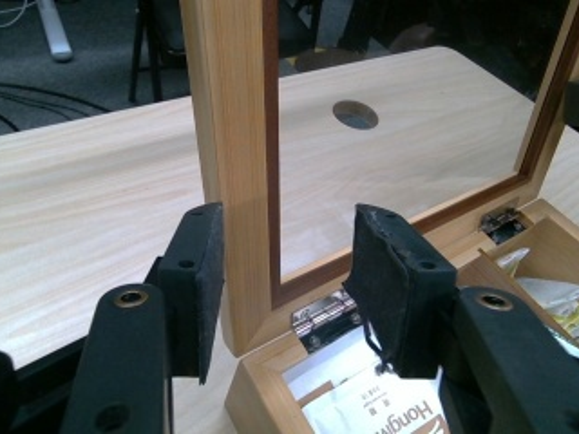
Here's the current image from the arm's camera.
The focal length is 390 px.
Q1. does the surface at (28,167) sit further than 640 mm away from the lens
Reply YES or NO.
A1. NO

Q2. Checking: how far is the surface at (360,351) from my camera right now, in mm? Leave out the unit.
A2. 179

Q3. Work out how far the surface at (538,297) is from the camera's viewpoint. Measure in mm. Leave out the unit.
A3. 245

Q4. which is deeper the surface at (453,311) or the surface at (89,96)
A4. surface at (89,96)

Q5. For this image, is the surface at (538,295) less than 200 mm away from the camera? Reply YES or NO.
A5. NO

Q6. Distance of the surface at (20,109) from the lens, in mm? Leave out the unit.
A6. 1191

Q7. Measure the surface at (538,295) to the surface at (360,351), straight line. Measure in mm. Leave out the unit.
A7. 135

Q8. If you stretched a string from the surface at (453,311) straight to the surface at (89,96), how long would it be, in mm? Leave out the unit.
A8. 1479

